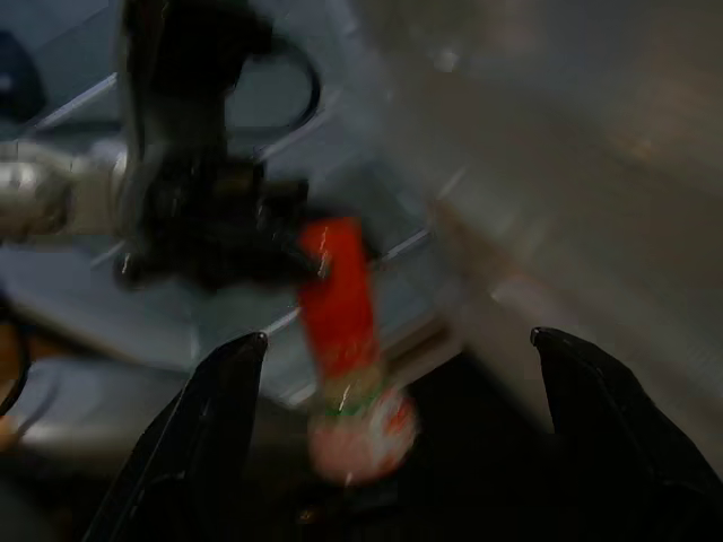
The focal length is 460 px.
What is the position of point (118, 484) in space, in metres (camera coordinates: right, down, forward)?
(-0.036, 0.032, 0.066)

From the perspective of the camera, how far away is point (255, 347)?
0.102m

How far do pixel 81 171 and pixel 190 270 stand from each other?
11.0cm

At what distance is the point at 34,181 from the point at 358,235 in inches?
6.75

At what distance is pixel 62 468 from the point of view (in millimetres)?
312

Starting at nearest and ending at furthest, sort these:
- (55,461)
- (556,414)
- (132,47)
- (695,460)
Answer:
(695,460) → (556,414) → (132,47) → (55,461)

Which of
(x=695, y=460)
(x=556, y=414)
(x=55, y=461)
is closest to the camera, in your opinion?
(x=695, y=460)

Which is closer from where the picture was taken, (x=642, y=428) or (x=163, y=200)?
(x=642, y=428)

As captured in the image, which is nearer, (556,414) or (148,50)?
(556,414)

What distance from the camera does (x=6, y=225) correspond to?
0.229 m

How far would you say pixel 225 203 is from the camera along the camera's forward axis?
0.646 ft

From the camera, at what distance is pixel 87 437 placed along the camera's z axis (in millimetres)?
319

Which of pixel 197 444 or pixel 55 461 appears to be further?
pixel 55 461

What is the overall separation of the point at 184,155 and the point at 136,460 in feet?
0.502

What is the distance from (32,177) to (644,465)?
272 mm

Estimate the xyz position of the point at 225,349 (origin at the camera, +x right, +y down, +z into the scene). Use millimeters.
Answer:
(-29, 17, 95)

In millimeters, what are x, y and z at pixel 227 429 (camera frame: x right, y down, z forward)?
(-24, 29, 81)

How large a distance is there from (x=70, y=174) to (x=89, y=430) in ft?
0.624

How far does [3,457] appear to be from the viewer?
296mm

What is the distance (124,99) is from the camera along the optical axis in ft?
0.598

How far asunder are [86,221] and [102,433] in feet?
0.560

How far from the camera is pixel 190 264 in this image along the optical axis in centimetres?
17.6

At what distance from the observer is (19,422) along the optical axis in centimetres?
30.7
